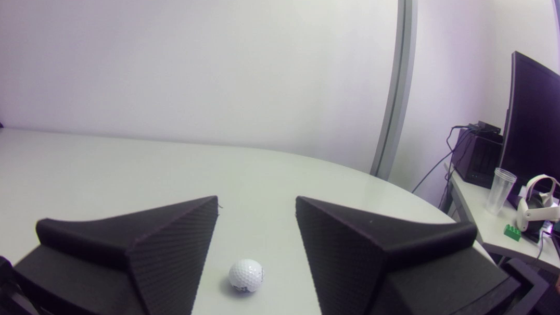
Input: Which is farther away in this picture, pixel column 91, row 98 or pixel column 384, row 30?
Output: The more distant is pixel column 384, row 30.
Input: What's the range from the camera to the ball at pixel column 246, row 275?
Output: Depth: 247 millimetres.
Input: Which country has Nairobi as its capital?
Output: Nairobi is the capital of Kenya.
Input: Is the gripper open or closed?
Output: The gripper is open.
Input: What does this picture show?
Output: Two dark gripper fingers frame a small dimpled white ball on a white table, with a monitor, a clear cup and a white headset on a surface to the right.
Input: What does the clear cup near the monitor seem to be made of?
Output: Clear plastic or glass
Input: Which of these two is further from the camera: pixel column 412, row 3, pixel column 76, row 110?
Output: The more distant is pixel column 76, row 110.
